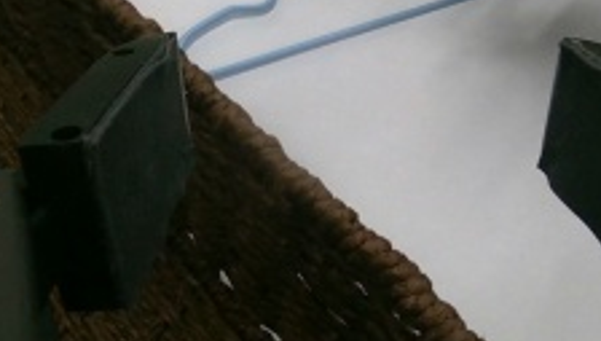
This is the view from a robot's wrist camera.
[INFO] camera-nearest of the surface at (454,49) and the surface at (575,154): The surface at (575,154)
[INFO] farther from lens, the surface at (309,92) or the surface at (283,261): The surface at (309,92)
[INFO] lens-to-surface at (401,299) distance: 13.3 centimetres
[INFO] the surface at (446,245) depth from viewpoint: 27.8 centimetres
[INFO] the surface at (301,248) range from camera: 15.9 centimetres
